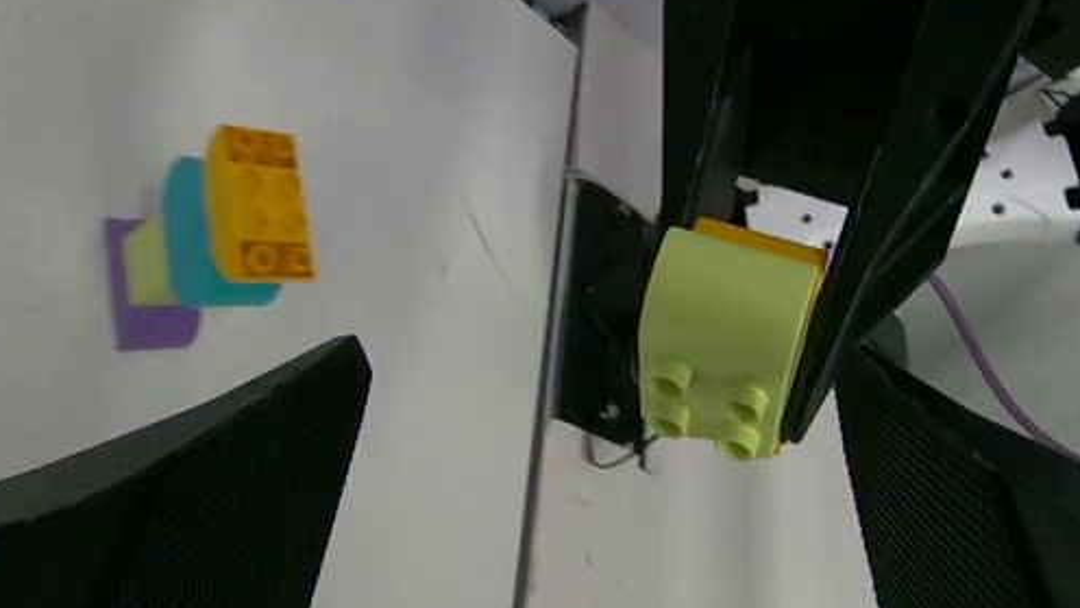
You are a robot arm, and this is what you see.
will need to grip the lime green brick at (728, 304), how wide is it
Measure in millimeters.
Probably around 32 mm.
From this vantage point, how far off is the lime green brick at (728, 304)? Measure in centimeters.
About 16.6 cm from the camera.
